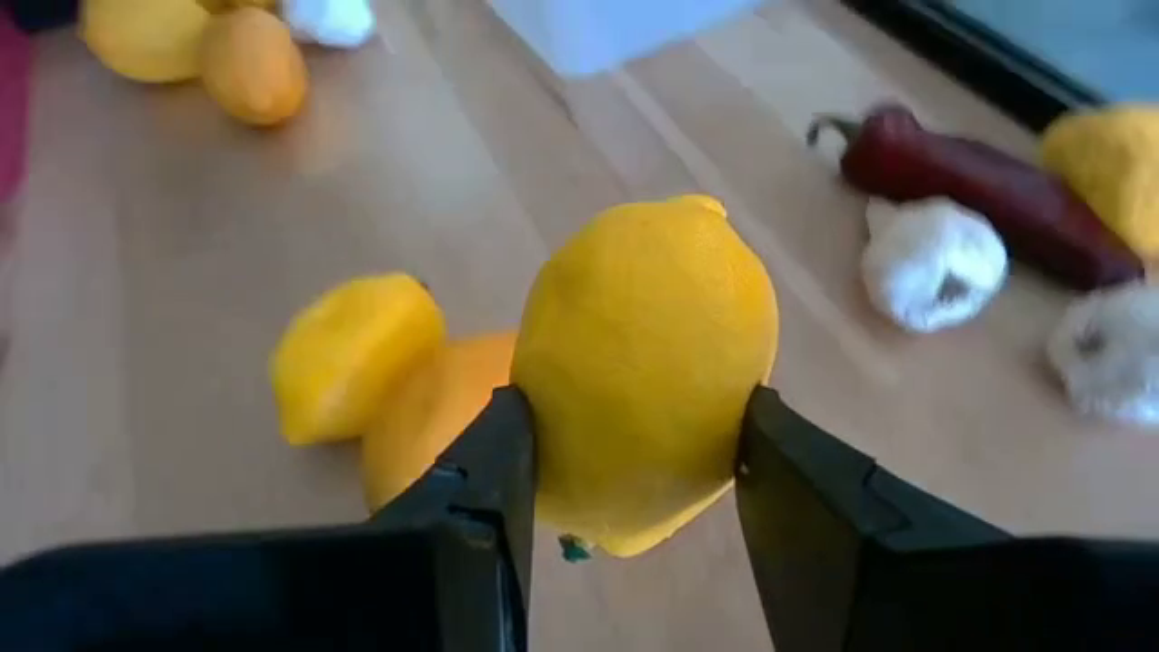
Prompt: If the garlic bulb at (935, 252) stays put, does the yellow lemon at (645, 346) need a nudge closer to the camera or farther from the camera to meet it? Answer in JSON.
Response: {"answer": "farther"}

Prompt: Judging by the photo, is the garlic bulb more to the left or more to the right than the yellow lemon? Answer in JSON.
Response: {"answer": "right"}

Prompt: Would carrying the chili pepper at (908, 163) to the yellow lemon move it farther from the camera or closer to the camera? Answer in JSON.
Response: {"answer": "closer"}

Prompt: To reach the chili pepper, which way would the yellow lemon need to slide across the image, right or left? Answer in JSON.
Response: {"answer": "right"}

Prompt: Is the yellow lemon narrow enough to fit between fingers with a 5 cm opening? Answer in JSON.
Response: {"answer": true}

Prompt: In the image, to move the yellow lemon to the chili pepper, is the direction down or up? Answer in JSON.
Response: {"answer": "up"}

